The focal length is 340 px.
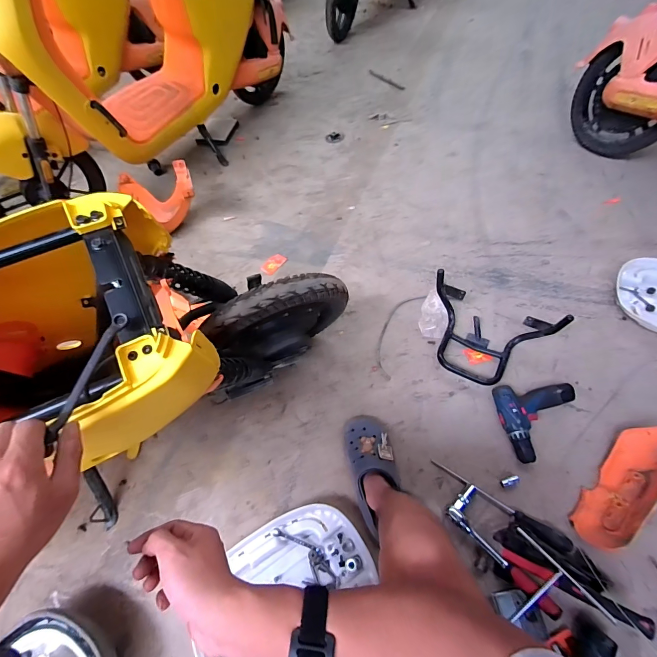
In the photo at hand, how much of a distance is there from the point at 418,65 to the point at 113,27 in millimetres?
1499

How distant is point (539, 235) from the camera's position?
3.886 ft

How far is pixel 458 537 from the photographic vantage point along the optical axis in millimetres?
706

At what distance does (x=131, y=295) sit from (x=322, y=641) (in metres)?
0.392

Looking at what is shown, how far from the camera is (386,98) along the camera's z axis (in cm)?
172.7

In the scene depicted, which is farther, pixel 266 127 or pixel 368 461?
pixel 266 127

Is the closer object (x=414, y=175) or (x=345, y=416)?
(x=345, y=416)

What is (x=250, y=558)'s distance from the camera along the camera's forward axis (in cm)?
69.9

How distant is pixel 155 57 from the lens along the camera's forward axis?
163.0cm

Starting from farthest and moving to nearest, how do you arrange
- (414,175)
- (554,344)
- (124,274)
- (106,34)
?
(106,34) > (414,175) > (554,344) > (124,274)

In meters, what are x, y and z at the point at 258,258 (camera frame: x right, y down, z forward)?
(-0.242, -0.242, 1.195)

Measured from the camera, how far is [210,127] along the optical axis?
164.0 cm

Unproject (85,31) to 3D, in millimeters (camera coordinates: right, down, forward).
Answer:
(-1013, -1237, 1459)

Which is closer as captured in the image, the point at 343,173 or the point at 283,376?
the point at 283,376

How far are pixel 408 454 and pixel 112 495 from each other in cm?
71.6

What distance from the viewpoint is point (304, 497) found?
30.57 inches

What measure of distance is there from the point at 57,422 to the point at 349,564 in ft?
2.032

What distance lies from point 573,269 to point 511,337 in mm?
352

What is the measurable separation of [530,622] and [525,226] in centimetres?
117.5

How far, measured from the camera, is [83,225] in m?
0.412

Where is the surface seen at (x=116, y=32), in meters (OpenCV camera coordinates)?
(-0.951, -1.333, 1.572)

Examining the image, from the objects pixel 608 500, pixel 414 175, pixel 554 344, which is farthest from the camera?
pixel 414 175

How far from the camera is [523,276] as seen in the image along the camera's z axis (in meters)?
1.062
